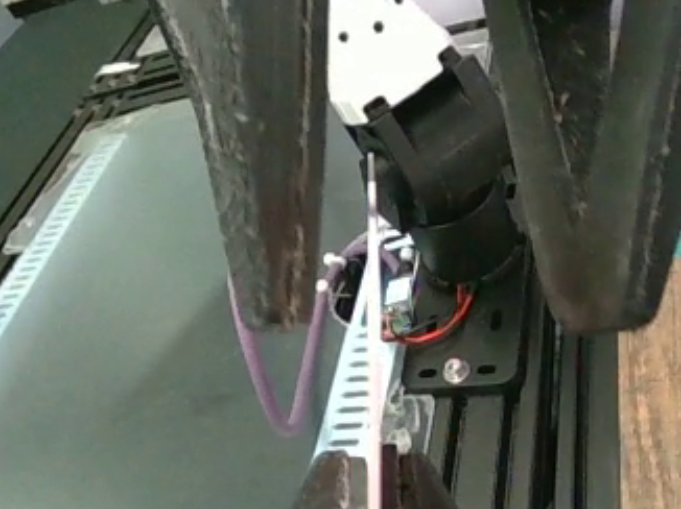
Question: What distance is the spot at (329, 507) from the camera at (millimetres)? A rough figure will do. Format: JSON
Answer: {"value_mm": 79}

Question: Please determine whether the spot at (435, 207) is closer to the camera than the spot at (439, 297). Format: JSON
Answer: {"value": true}

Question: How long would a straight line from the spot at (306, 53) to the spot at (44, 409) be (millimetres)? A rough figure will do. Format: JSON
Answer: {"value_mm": 586}

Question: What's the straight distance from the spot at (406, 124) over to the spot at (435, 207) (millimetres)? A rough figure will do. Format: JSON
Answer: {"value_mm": 50}

